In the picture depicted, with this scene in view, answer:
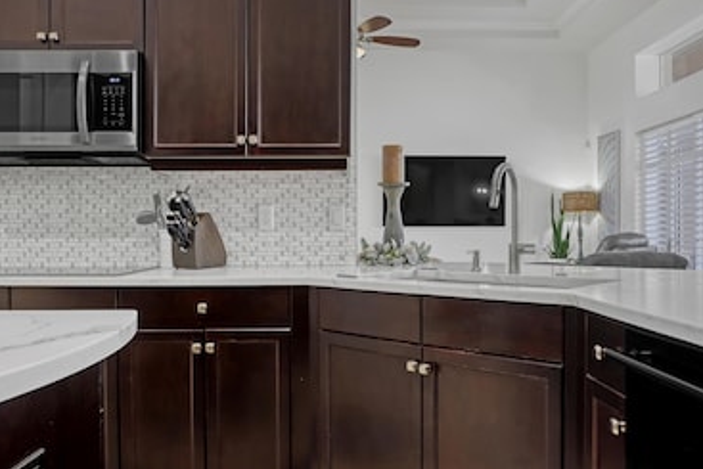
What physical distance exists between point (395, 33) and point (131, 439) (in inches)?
203

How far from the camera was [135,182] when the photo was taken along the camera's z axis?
10.1 feet

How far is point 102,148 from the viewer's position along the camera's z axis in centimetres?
269

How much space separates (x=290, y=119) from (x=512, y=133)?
4.76 m

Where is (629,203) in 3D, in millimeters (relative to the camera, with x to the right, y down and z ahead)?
(2647, -292, 6346)

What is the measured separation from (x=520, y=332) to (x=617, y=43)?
5387 millimetres

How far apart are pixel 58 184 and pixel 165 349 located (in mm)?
1072

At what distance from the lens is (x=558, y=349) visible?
1.77 meters

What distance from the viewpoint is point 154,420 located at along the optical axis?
2513mm

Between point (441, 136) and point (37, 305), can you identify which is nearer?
point (37, 305)

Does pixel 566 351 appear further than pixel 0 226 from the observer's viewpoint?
No

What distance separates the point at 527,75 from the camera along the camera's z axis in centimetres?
707

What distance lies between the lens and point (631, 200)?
6.32m

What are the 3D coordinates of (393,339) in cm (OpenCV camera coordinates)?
(14, 34, 220)

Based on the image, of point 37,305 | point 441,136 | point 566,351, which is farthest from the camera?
point 441,136

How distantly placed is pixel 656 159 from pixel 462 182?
74.0 inches

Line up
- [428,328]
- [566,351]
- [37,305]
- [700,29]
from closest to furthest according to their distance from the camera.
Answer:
[566,351], [428,328], [37,305], [700,29]

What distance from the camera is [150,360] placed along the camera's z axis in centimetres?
250

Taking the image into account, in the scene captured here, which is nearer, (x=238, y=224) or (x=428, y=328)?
(x=428, y=328)

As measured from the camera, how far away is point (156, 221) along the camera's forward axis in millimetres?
2863

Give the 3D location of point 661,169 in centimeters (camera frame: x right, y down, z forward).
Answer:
(272, -57, 583)

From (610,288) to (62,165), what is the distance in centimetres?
238

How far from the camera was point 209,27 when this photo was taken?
9.04ft
